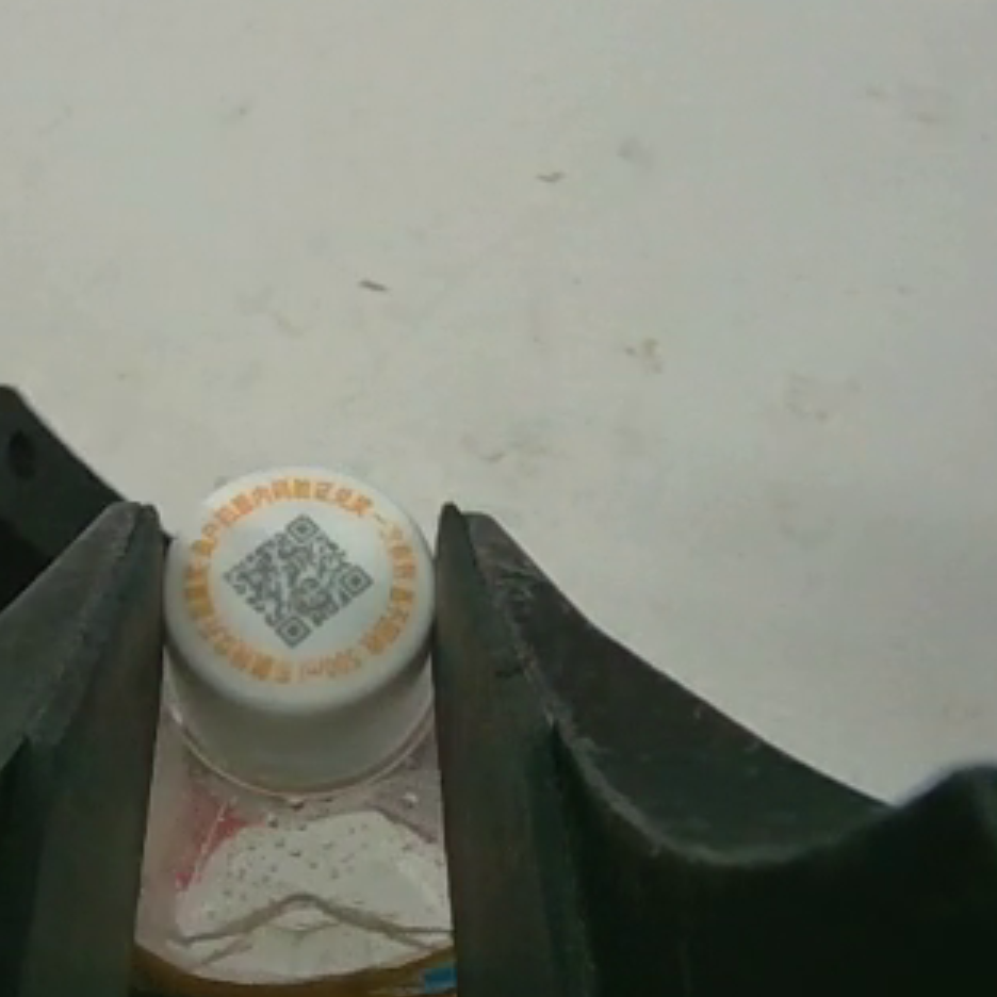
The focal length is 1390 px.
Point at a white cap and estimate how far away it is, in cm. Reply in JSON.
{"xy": [295, 608], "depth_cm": 14.5}
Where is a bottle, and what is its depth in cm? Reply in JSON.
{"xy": [295, 889], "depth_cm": 17.0}
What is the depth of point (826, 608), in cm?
51.6
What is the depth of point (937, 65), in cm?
58.7
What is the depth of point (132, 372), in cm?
64.7
